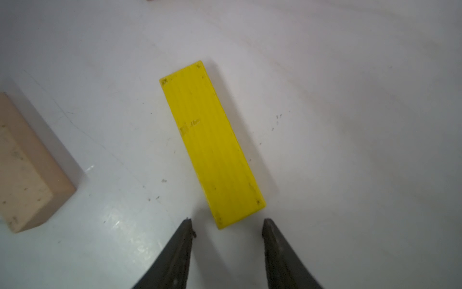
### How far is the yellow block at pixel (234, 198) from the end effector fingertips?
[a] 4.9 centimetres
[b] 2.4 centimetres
[b]

